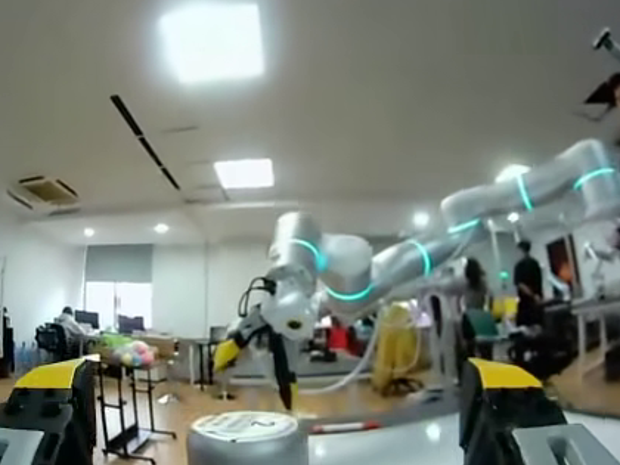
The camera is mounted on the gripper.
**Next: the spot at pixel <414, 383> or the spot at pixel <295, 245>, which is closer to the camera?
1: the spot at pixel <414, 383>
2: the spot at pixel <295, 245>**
2

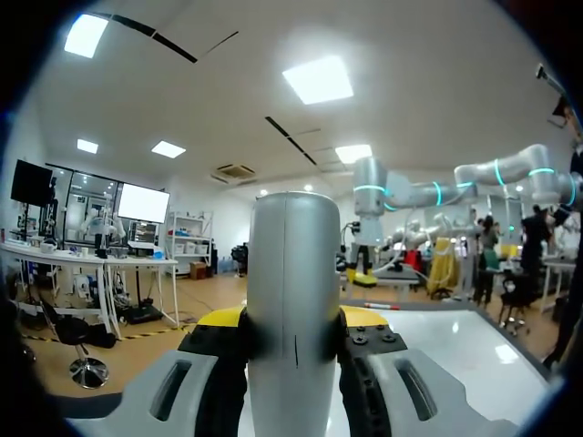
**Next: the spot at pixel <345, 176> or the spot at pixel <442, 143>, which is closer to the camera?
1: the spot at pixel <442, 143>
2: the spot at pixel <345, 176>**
1

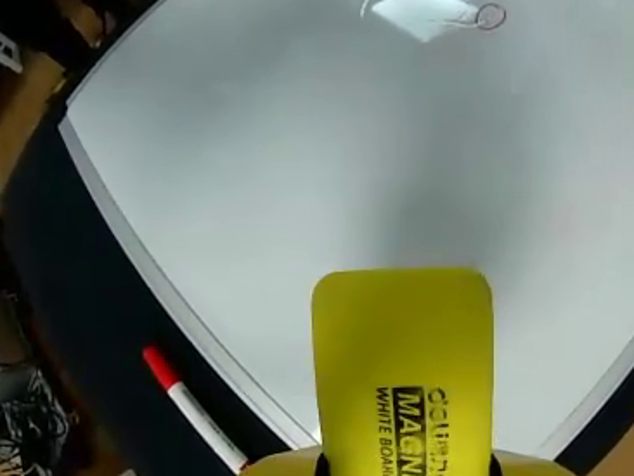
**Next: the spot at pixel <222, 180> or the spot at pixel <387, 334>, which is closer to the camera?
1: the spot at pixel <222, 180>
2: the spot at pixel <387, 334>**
2

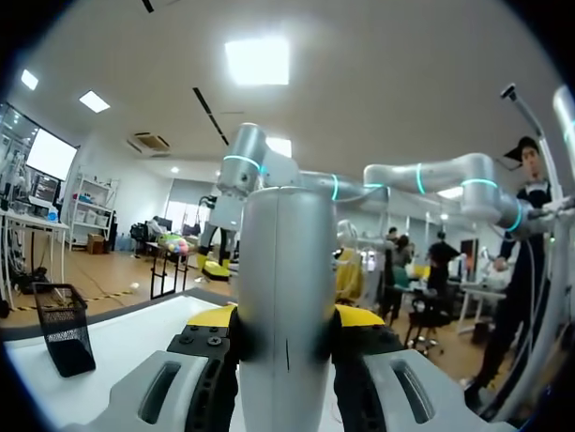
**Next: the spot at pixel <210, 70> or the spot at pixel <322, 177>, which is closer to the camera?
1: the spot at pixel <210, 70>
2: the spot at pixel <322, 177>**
2

